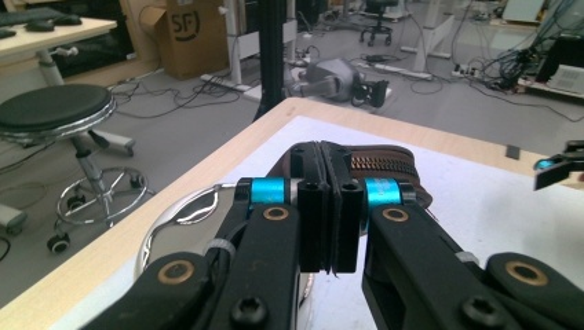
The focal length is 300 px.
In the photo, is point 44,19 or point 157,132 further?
point 157,132

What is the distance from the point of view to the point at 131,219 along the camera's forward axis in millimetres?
389

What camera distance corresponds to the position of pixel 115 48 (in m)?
2.247

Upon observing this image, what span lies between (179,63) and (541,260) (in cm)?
243.0

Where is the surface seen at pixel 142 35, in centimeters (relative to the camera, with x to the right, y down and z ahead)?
(-116.4, -101.5, 231.0)

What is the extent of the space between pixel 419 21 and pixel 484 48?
778mm

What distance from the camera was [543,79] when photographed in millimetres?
2228

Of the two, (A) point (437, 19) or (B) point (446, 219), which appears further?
(A) point (437, 19)

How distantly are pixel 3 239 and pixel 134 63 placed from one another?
1.650 m

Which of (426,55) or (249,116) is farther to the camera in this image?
(426,55)

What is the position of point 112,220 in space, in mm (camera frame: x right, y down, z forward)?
(-692, 214, 1143)

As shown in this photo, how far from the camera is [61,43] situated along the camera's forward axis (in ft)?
3.728

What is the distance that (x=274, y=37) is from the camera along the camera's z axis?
49.68 inches

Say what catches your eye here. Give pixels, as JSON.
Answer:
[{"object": "pouch", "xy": [382, 165]}]

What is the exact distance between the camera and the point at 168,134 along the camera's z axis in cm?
170.5

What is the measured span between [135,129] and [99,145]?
894mm

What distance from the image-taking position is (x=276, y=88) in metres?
1.397

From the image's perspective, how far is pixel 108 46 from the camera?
220.4 cm
